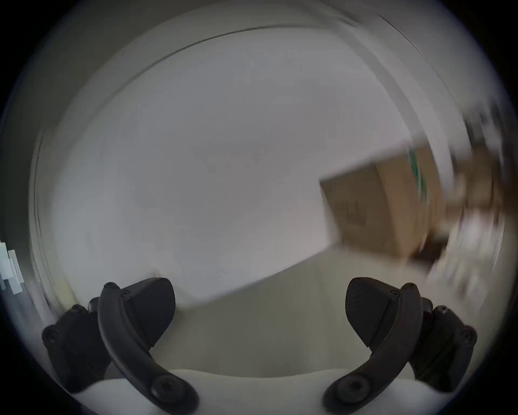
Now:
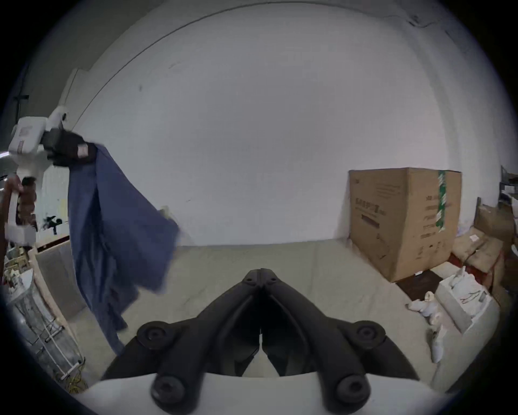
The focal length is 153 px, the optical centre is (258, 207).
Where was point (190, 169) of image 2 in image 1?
[167, 225]
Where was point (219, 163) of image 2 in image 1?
[193, 212]
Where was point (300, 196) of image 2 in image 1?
[281, 220]
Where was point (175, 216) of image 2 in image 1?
[167, 276]
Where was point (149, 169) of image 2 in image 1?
[129, 234]
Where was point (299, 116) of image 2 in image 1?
[255, 144]
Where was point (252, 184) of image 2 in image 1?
[231, 224]
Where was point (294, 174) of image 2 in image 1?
[269, 201]
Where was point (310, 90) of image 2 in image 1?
[260, 115]
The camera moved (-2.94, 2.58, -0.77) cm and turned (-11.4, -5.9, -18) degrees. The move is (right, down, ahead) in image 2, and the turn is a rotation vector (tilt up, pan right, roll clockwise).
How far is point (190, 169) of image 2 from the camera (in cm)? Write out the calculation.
In image 1: (167, 225)
Lens distortion: too large to triangulate
Depth by eye: about 113.7 cm
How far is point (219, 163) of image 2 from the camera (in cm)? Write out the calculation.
In image 1: (193, 212)
Lens distortion: small
With the camera's turn undone = (193, 212) rotated by (11.4, 5.9, 18) degrees = (216, 164)
Parallax in x = 216 - 219 = -3 px, too small to triangulate
Depth by eye: about 109.4 cm
